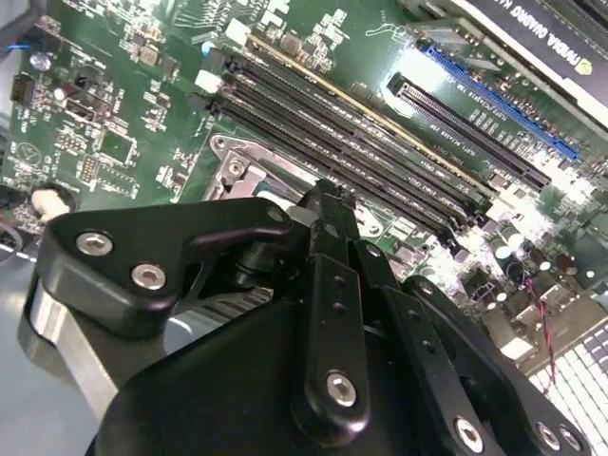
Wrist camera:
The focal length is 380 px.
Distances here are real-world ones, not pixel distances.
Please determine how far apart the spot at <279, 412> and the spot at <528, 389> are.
6.4 cm
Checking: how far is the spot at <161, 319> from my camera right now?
6.9 cm
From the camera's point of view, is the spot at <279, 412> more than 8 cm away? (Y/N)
N
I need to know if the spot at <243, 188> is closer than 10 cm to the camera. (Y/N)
N
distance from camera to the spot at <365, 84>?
17.1 cm
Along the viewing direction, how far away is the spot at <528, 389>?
8.8 cm
